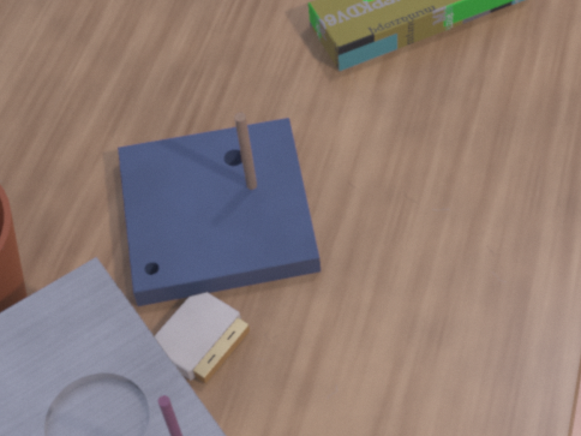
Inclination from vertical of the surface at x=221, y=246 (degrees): 90
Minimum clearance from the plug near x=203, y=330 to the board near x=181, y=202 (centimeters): 0.5
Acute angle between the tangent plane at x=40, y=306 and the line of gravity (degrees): 90
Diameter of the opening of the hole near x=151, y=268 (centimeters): 0.7
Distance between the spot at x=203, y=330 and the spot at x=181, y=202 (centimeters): 7.4
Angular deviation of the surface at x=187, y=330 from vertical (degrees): 90
